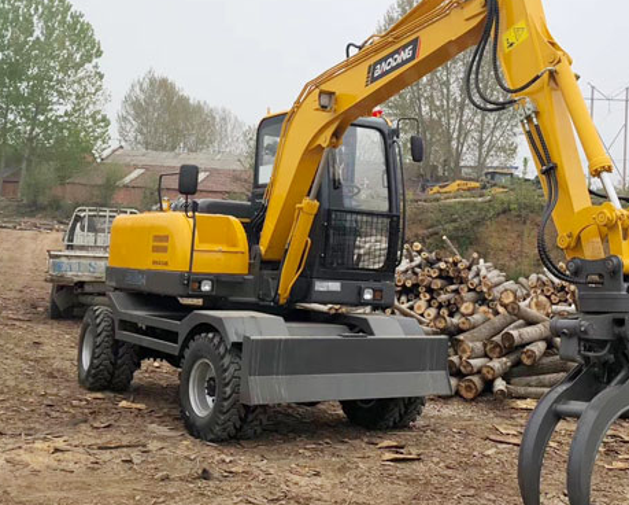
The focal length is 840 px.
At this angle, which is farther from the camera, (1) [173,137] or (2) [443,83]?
(1) [173,137]

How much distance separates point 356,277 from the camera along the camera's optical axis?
7.58 meters

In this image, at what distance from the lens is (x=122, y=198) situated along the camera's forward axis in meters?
44.5

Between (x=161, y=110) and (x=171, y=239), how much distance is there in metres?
51.6

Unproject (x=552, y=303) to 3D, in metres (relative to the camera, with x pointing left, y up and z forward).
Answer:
(-3.25, -0.70, 11.55)

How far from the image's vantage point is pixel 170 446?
657cm

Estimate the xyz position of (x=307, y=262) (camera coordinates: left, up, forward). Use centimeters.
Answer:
(6, -9, 741)

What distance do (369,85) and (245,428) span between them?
114 inches

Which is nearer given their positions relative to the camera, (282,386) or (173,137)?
(282,386)

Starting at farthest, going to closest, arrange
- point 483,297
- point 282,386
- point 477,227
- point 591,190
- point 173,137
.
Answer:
1. point 173,137
2. point 477,227
3. point 483,297
4. point 282,386
5. point 591,190

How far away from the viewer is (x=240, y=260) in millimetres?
7746

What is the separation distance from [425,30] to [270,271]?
2606 millimetres

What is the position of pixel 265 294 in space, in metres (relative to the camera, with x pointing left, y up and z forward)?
(0.45, -0.38, 7.64)

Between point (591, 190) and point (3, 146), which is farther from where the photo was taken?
point (3, 146)

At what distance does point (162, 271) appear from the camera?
788 cm

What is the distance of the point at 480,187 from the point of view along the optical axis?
2272cm

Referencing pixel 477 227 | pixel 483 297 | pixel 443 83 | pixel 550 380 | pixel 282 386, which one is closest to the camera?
pixel 282 386

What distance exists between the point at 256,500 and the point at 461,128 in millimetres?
25285

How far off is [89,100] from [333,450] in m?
40.3

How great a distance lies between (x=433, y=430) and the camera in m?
7.69

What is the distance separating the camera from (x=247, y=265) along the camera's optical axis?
7.77m

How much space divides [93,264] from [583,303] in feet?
33.9

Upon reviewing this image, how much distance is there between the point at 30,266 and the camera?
75.5 feet
